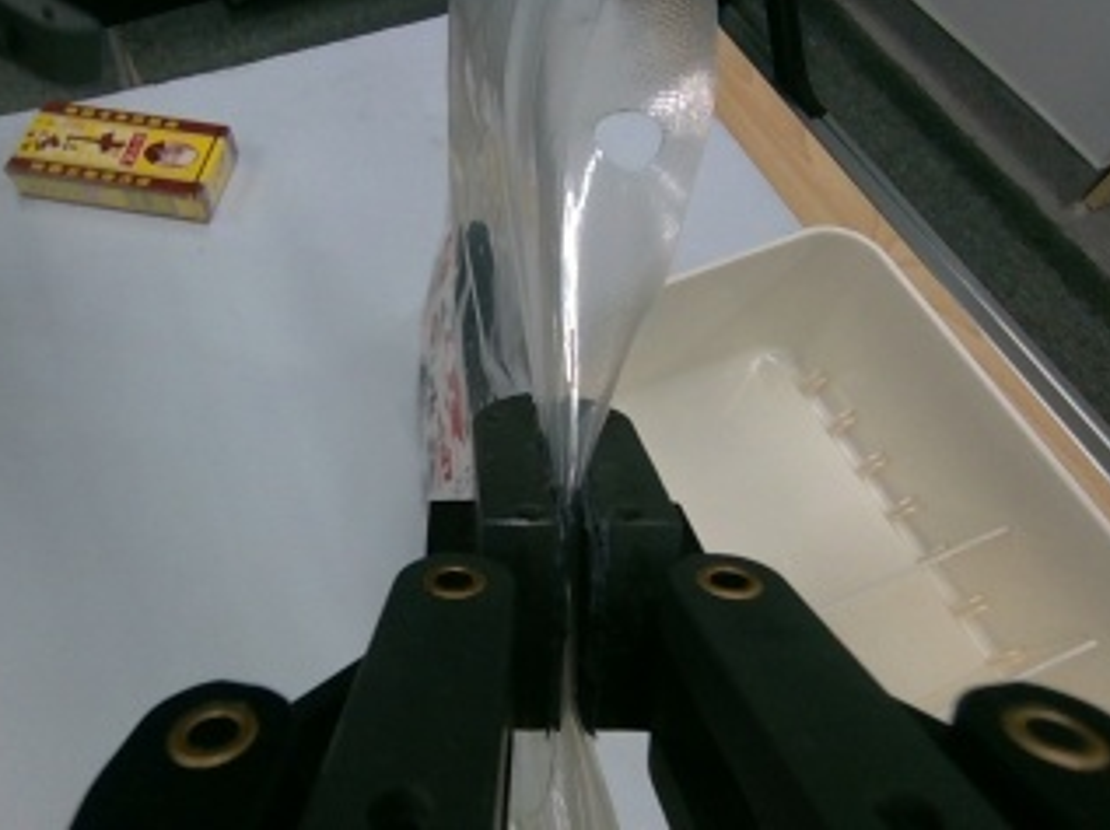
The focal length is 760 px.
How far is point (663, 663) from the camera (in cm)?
7.4
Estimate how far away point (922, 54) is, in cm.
140.1
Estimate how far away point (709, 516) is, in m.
0.366
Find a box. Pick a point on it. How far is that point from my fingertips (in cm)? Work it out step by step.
Where the fingertips would meet: pixel (538, 466), depth ≈ 11.2 cm
Box: pixel (106, 155), depth ≈ 45.2 cm
Forward = object depth − fingertip depth = 45.2 − 11.2 = 34.0 cm
Right of the fingertips ≈ -23.0 cm
Down from the fingertips ≈ -16.1 cm
Straight-line distance = √(forward² + right² + down²) = √(34.0² + (-23.0)² + (-16.1)²) = 44.1 cm
